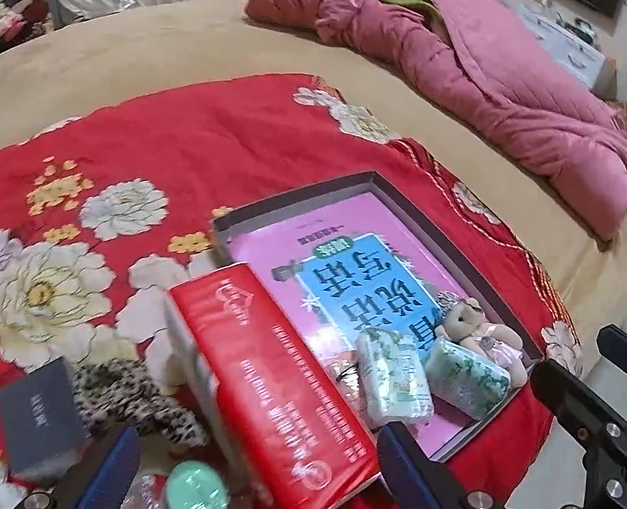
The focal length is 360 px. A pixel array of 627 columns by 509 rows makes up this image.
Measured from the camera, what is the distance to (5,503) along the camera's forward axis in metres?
0.15

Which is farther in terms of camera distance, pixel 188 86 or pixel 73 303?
pixel 188 86

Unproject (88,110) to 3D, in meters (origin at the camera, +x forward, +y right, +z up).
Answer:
(0.559, -0.404, 0.301)

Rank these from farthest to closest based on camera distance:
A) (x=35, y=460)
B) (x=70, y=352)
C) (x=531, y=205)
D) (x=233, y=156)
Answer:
1. (x=531, y=205)
2. (x=233, y=156)
3. (x=70, y=352)
4. (x=35, y=460)

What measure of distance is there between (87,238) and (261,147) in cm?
26.3

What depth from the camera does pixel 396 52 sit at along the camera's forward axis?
0.80 m

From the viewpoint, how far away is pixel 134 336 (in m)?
0.29

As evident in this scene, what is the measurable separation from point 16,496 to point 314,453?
236mm

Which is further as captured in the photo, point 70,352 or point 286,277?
point 286,277

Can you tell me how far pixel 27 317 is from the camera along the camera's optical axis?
0.28 meters

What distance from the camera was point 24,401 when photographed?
0.18m

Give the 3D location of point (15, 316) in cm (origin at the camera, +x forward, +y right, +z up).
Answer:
(27.5, -30.2, -4.8)

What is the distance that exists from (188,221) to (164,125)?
0.732 ft

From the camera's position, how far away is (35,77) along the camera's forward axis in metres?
0.71

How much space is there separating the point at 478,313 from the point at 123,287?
34.4 centimetres

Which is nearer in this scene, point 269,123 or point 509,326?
point 509,326

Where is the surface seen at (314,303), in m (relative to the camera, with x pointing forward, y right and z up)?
(0.342, 0.001, -0.046)

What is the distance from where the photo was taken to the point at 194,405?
25.9cm

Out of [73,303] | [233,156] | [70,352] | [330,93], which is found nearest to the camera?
[70,352]

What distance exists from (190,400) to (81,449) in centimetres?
10.0

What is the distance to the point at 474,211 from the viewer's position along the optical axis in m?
0.48

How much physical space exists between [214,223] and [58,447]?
9.84 inches

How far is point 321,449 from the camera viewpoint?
181mm
